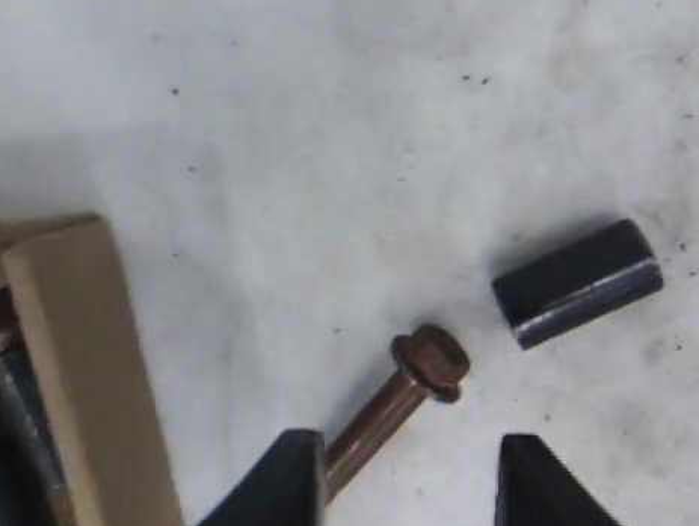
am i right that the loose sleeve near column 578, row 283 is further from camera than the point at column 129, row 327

no

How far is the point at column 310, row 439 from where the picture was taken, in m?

0.110 m

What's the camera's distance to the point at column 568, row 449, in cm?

18.2 cm

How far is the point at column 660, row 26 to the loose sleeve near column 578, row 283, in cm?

5.9 cm

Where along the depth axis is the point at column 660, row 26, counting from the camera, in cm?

16.1 cm

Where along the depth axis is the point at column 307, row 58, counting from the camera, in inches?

6.7 in

